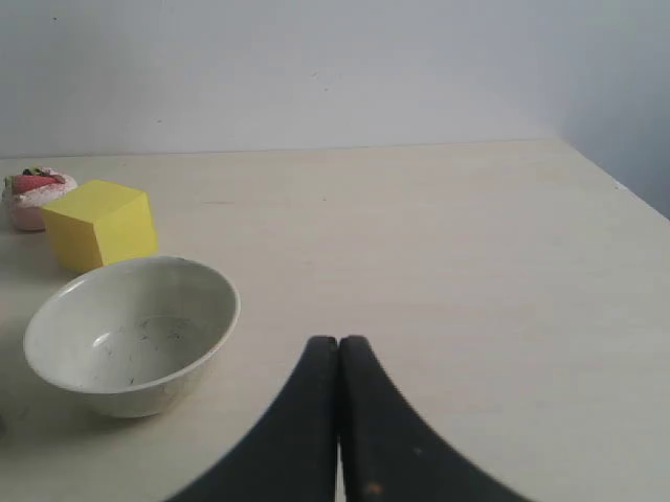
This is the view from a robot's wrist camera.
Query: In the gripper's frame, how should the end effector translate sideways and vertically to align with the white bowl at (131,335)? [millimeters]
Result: You'd move 142 mm to the left and 124 mm down.
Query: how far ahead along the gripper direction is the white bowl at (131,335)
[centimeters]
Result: Close to 21.9 cm.
